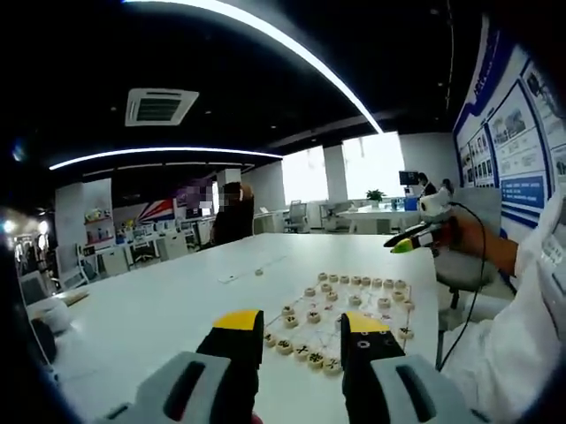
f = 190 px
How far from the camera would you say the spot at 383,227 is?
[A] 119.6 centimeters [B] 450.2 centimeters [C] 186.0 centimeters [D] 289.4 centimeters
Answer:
D
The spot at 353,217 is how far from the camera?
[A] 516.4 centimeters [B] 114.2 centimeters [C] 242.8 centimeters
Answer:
C
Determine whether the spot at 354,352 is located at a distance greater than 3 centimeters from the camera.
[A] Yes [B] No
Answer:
A
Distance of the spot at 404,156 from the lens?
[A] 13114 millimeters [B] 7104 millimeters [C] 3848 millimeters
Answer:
C
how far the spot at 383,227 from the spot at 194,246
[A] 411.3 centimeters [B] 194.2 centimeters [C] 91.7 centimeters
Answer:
A
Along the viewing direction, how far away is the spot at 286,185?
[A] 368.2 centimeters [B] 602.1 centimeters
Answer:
B
